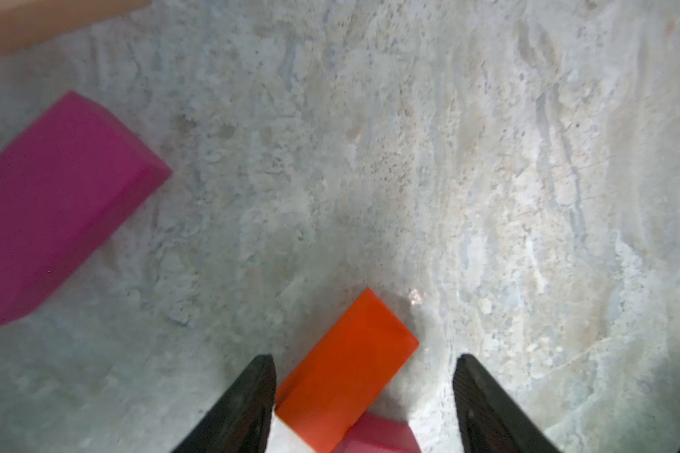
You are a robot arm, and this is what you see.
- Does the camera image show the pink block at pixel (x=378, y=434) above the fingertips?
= no
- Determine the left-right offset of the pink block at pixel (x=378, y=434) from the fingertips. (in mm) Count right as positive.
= 6
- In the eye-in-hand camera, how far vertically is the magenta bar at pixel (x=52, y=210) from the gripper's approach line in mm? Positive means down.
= -54
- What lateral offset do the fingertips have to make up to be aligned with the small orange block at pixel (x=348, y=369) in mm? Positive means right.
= -5
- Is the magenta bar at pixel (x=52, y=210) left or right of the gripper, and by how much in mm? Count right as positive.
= -85
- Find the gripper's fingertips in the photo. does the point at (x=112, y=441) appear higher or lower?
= lower
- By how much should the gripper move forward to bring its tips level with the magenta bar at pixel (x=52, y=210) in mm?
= 5
